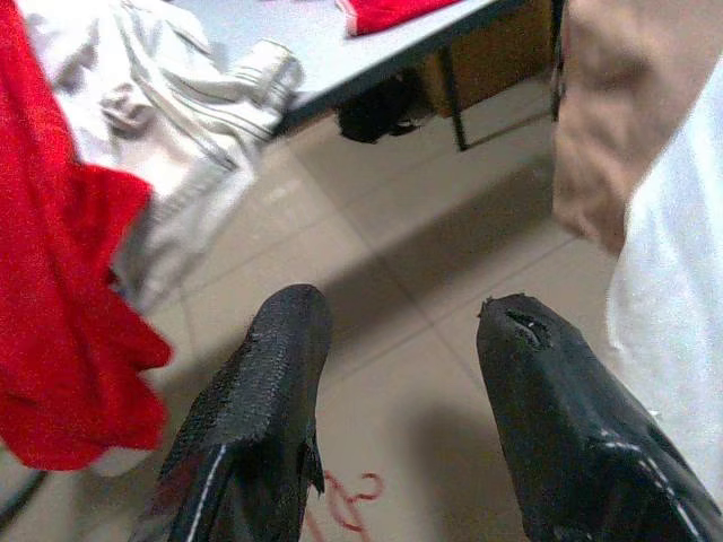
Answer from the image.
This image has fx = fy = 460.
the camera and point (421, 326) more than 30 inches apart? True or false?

True.

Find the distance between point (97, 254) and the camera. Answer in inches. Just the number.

13.5

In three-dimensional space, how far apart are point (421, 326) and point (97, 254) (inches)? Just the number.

30.4

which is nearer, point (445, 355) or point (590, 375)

point (590, 375)

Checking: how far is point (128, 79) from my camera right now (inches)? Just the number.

14.8

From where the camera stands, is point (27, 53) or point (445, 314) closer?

point (27, 53)

